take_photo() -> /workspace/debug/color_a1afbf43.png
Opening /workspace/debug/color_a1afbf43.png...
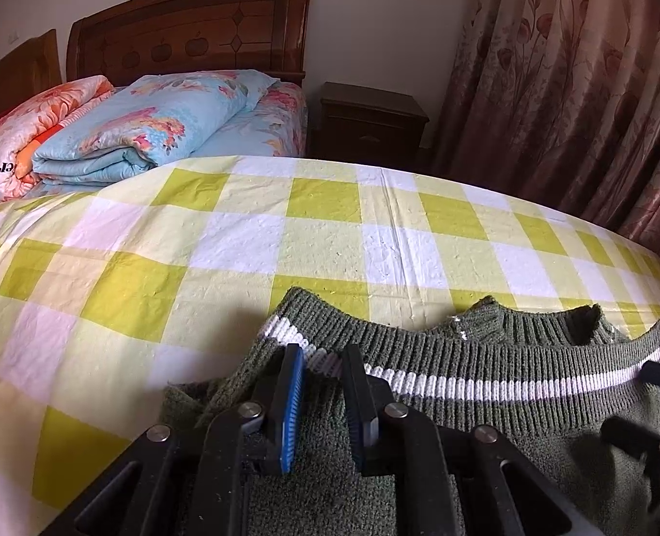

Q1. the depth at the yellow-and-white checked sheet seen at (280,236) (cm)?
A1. 20.1

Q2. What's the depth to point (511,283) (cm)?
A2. 19.9

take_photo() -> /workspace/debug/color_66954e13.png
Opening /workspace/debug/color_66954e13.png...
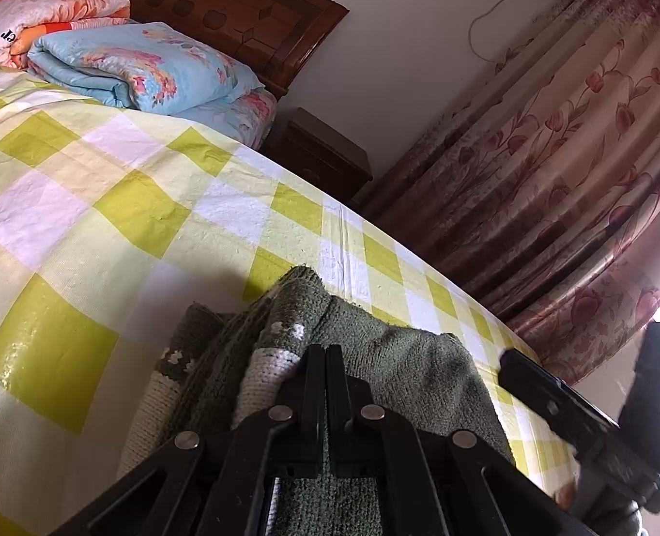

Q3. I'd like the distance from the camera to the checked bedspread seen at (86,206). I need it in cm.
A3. 12.7

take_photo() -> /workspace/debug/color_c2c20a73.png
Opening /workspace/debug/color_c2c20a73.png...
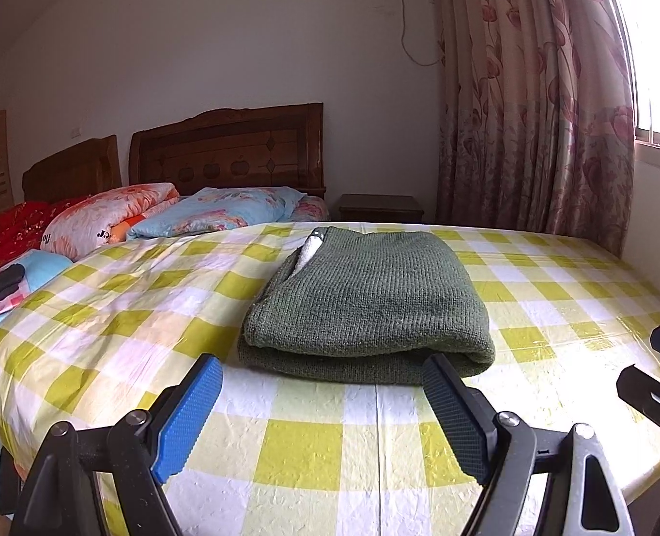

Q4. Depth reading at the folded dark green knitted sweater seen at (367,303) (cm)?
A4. 23.7

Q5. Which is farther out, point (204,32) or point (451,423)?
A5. point (204,32)

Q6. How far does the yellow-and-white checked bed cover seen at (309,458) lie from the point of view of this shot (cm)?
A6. 17.0

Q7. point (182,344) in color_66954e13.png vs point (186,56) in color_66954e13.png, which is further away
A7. point (186,56) in color_66954e13.png

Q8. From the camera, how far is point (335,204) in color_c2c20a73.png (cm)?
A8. 196.5

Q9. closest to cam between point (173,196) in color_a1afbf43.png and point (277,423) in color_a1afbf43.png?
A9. point (277,423) in color_a1afbf43.png

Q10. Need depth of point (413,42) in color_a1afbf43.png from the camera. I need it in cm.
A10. 113.3

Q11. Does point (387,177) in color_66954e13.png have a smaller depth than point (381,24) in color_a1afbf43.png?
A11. no

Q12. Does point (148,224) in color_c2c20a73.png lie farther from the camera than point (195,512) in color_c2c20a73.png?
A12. yes

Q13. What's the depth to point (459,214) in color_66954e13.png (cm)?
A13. 98.5

